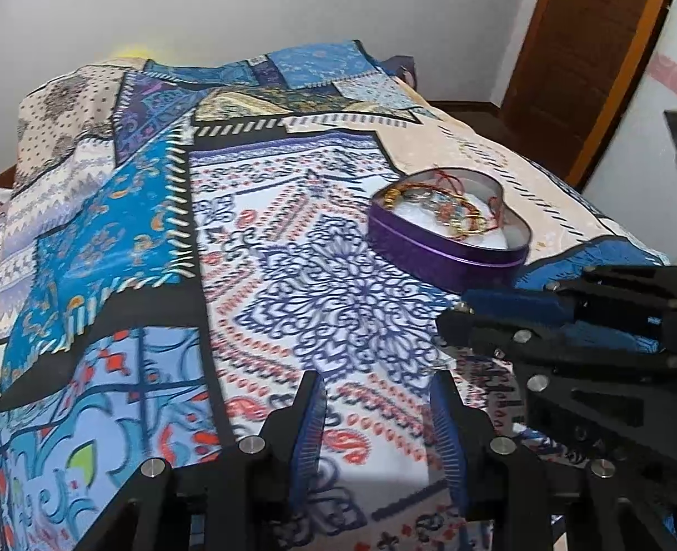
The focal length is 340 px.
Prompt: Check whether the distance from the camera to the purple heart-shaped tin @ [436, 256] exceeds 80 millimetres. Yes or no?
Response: Yes.

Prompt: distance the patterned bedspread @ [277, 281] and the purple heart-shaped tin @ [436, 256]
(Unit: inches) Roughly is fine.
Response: 3 inches.

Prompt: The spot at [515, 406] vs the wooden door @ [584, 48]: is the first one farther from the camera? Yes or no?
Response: No.

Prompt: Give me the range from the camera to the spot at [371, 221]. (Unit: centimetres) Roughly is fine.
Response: 21 centimetres.

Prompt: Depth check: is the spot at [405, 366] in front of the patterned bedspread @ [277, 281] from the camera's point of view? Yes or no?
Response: Yes.

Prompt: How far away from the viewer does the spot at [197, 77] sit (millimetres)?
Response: 609 millimetres.

